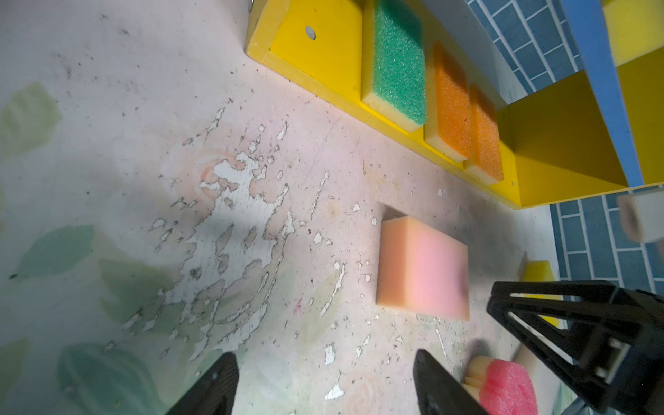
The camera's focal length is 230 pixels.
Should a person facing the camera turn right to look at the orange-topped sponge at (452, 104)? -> No.
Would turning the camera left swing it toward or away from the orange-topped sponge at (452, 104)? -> Away from.
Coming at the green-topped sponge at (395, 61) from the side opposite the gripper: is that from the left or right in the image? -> Right.
